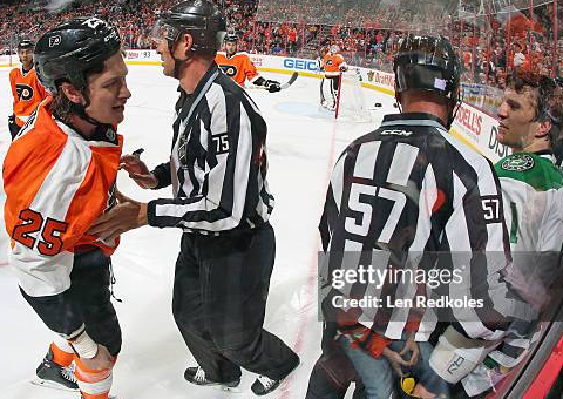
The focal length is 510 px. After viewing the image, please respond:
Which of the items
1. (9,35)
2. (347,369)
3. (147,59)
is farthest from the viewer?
(9,35)

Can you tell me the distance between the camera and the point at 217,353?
4.07 feet

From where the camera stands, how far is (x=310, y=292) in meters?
1.33

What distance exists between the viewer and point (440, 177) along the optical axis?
0.71 metres

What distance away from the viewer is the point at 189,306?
4.19 ft

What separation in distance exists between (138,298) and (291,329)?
1.60 ft

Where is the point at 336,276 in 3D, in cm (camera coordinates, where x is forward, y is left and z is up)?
(86, -9, -13)

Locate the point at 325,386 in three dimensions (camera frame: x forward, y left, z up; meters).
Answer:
(1.04, -0.09, -0.38)

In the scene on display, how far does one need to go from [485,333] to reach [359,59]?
704 mm

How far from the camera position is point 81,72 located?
3.06 ft

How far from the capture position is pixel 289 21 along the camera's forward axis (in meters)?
1.57

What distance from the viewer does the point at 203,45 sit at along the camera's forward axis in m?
1.04

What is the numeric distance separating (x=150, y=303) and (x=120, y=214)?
1.54 feet

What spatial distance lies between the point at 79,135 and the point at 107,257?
1.23 ft

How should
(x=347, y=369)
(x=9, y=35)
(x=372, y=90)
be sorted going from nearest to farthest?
1. (x=347, y=369)
2. (x=372, y=90)
3. (x=9, y=35)

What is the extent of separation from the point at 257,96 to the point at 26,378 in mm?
1027

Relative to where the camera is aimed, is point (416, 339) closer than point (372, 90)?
Yes

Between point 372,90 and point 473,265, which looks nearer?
point 473,265

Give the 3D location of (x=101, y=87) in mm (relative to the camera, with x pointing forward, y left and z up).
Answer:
(962, 344, 214)

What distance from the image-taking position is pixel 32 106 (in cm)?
126

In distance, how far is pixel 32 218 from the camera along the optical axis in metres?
1.00

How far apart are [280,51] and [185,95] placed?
26.4 inches
